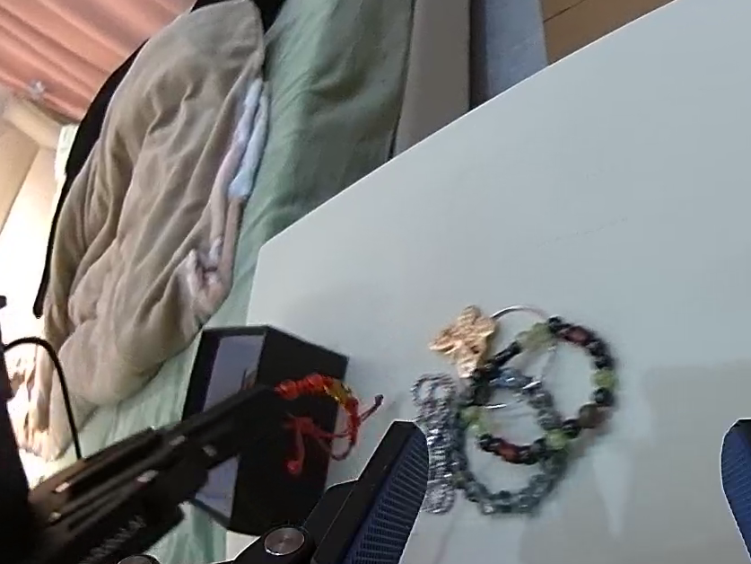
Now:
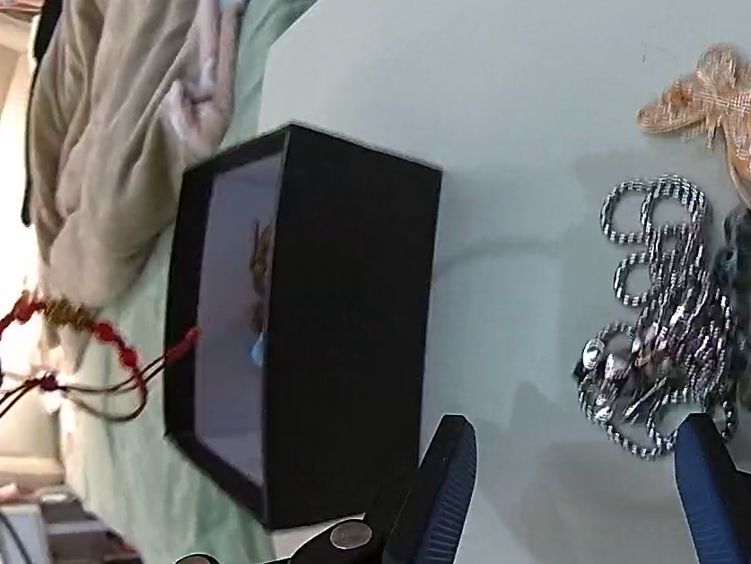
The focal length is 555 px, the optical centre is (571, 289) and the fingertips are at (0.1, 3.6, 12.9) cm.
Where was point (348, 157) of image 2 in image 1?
[298, 350]
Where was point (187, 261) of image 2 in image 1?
[199, 386]
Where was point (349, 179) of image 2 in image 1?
[298, 361]
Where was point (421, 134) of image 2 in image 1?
[342, 336]
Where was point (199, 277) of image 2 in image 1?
[204, 402]
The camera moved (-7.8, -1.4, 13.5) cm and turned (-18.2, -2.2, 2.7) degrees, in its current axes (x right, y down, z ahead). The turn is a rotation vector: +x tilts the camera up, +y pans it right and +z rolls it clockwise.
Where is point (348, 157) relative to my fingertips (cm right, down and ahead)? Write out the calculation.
In image 1: (298, 350)
Lens distortion: too large to triangulate
Depth by eye ≈ 14.4 cm
Right of the camera ≈ -6.3 cm
Down from the camera ≈ -3.7 cm
From the fingertips = (right, down, depth) - fingertips = (-6.3, -3.7, 14.4) - (0.1, 3.6, 12.9) = (-6.4, -7.3, 1.5) cm
Would closing now pinch that exact spot? no
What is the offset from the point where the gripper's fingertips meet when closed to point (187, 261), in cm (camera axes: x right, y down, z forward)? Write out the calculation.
In image 1: (199, 386)
Lens distortion: too large to triangulate
Depth by eye ≈ 18.8 cm
Right of the camera ≈ -15.8 cm
Down from the camera ≈ -1.1 cm
From the fingertips = (right, down, depth) - fingertips = (-15.8, -1.1, 18.8) - (0.1, 3.6, 12.9) = (-15.9, -4.7, 5.9) cm
Would closing now pinch that exact spot? no
